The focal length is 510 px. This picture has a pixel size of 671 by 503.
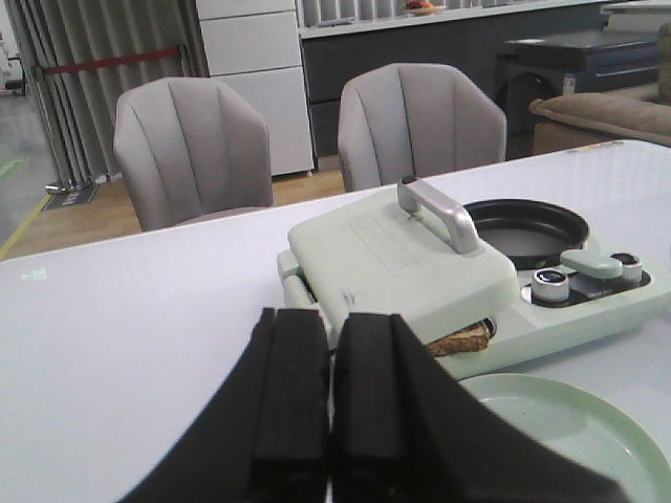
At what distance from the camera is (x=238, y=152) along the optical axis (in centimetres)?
175.9

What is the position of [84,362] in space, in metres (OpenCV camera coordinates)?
(-0.284, 0.151, 0.584)

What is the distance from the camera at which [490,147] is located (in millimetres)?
1437

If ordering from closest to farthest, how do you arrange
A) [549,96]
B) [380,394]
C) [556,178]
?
[380,394] → [556,178] → [549,96]

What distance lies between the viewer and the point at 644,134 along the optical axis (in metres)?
1.56

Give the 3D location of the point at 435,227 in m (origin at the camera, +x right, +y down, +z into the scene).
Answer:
(0.101, 0.000, 0.524)

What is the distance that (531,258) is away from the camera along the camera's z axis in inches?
21.28

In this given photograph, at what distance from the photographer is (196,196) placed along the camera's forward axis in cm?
179.5

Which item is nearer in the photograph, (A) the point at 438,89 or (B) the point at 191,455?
(B) the point at 191,455

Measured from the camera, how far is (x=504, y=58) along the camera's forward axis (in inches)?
95.65

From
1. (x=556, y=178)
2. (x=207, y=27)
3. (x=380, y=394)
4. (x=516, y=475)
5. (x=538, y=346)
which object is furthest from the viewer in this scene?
(x=207, y=27)

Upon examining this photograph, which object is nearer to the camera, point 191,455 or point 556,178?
point 191,455

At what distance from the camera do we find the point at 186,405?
0.50 meters

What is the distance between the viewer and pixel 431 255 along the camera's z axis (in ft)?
1.58

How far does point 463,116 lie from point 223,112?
2.608 ft

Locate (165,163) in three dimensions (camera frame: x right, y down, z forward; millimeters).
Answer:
(-563, -211, 1698)

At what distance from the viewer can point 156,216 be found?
1656mm

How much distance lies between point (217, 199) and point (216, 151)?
0.17m

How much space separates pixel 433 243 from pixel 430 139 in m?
1.06

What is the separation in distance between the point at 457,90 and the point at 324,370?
1471mm

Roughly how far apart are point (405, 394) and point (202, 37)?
11.084ft

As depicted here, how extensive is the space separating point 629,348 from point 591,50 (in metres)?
1.81

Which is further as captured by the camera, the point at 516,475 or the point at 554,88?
the point at 554,88
